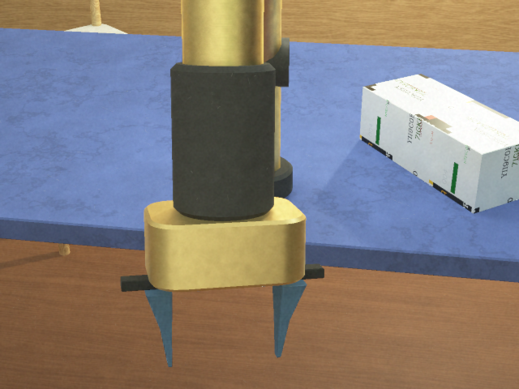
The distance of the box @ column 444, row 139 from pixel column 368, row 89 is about 158 millimeters.
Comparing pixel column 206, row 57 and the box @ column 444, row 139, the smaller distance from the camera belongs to pixel column 206, row 57.
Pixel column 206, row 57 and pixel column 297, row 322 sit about 1547 millimeters from each other.
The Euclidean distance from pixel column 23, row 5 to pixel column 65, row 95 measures 2450 millimeters.
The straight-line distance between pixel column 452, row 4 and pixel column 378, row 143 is 2489 millimeters.
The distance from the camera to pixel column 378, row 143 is 1087 millimeters.
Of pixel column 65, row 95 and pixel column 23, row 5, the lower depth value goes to pixel column 65, row 95.
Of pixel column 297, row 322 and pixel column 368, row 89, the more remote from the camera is pixel column 297, row 322.
